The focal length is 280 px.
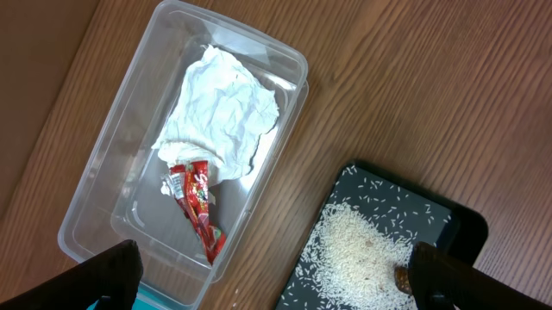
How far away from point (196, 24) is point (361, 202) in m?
0.313

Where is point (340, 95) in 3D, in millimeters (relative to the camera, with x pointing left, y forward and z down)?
(-92, 387, -81)

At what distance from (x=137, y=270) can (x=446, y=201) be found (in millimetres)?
382

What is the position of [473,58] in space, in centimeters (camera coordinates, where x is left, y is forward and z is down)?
(-26.2, 36.4, -12.6)

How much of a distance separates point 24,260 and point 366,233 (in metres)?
0.539

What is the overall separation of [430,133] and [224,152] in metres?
0.276

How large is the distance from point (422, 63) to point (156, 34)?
1.112 feet

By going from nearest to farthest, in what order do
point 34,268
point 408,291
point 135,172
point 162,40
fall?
point 162,40, point 408,291, point 135,172, point 34,268

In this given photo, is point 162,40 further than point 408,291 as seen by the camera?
No

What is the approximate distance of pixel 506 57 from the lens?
1.176 feet

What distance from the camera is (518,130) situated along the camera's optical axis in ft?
1.165

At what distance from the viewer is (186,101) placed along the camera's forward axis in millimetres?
395

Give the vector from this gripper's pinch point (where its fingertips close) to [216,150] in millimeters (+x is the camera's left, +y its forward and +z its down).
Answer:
(77, 285, -39)

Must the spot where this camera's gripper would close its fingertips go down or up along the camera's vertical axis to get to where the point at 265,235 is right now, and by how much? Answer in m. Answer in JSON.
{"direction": "down", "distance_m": 0.082}

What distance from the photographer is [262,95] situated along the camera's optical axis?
38.4cm

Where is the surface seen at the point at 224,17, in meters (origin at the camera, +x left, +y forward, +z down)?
(0.052, 0.298, -0.146)

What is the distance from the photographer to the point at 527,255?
0.351 meters

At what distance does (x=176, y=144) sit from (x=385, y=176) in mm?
286

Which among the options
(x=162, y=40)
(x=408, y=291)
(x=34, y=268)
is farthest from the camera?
(x=34, y=268)

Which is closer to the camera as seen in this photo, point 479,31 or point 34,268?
point 479,31

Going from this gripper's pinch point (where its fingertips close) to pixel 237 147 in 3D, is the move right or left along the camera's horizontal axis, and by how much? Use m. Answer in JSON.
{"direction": "left", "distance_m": 0.048}

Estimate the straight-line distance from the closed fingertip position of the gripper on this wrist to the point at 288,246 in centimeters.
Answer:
31.6

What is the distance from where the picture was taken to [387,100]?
0.378 metres

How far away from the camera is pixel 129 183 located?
1.371ft

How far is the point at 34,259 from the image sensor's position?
44.8 centimetres

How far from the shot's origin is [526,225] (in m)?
0.352

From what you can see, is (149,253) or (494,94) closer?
(494,94)
